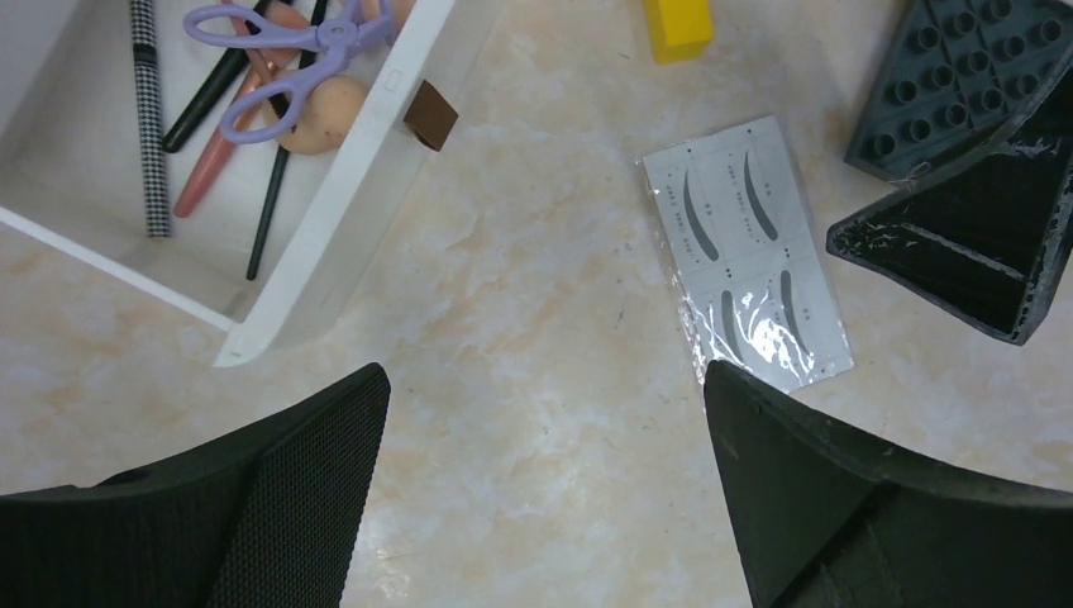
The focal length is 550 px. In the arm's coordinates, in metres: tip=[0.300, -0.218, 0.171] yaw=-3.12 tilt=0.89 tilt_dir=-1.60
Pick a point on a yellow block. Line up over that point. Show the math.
Yellow block: pixel (691, 25)
Spot straight below the gripper: (527, 345)
Error right in the image ≈ 0.083 m
Error up in the image ≈ 0.164 m
Image right, in the arm's axes = (cos(yaw), sin(yaw)) = (cos(-3.12), sin(-3.12)) = (-1.000, -0.022)
Image up, in the arm's axes = (-sin(yaw), cos(yaw)) = (0.022, -1.000)
Move = error right * image right + error up * image up = 0.083 * (-1.000, -0.022) + 0.164 * (0.022, -1.000) = (-0.079, -0.166) m
Target = tip + move = (0.300, -0.218) + (-0.079, -0.166) = (0.221, -0.384) m
Length of the move = sqrt((-0.079)^2 + (-0.166)^2) = 0.184 m
Lined up before moving (within 0.02 m)? 0.184 >= 0.02, so no
